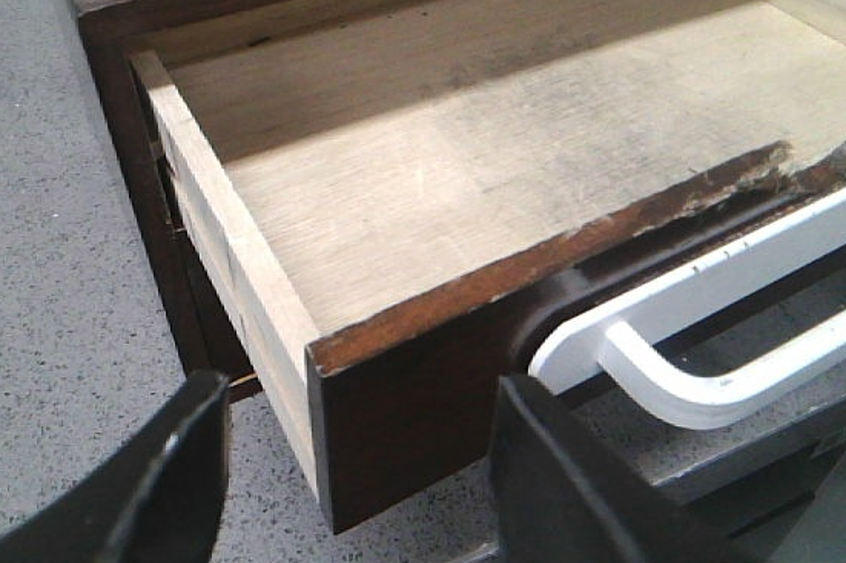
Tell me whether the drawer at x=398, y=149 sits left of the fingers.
no
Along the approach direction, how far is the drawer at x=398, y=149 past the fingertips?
20.5 cm
